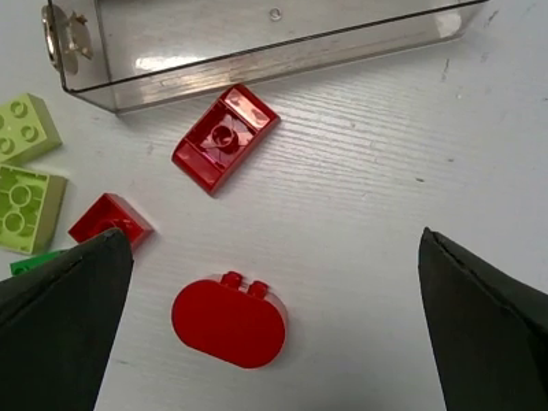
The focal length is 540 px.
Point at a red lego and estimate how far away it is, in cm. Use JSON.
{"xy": [233, 322], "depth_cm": 29.0}
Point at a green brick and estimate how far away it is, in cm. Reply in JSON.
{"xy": [17, 130], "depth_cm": 31.6}
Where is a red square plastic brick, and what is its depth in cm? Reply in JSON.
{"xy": [233, 126], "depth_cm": 31.5}
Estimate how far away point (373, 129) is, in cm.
32.5
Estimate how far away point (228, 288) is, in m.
0.292
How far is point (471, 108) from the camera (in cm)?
32.3
